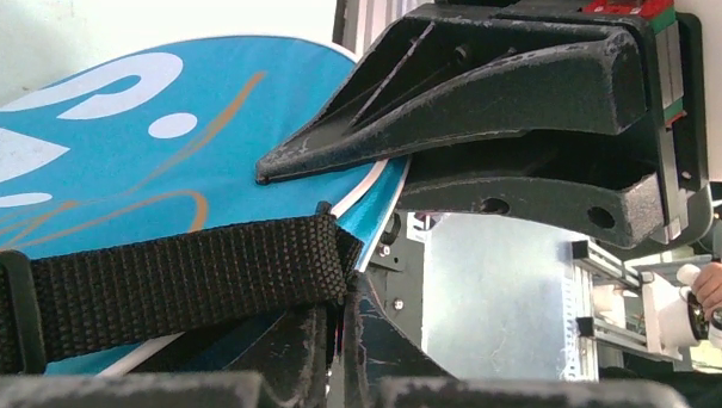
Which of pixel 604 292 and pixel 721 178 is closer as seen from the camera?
pixel 721 178

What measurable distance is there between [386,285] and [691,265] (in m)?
0.745

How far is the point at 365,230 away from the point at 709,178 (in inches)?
3.53

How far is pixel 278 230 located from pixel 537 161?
78 mm

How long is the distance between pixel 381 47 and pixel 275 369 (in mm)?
134

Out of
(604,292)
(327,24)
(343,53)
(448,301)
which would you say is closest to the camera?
(343,53)

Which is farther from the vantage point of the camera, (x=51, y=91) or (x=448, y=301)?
(x=448, y=301)

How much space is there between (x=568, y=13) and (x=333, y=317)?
0.296ft

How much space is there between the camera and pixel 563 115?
12.0cm

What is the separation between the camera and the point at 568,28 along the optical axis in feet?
0.391

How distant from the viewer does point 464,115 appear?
13.8cm

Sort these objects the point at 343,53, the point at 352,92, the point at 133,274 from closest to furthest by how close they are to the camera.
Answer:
the point at 133,274
the point at 352,92
the point at 343,53

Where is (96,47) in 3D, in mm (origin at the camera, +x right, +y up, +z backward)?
(-168, 99, -320)

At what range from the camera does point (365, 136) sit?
6.08 inches

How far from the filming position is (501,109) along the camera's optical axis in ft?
0.428

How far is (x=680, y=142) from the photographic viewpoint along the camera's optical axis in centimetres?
13.0

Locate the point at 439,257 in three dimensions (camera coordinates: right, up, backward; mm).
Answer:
(84, -57, -551)

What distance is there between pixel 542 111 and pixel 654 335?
38.22 inches

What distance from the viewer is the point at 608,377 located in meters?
0.875

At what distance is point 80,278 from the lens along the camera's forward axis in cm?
10.1

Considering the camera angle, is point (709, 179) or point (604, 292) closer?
point (709, 179)

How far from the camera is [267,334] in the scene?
0.095 metres

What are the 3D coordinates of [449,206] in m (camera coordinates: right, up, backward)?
(0.028, -0.001, -0.163)
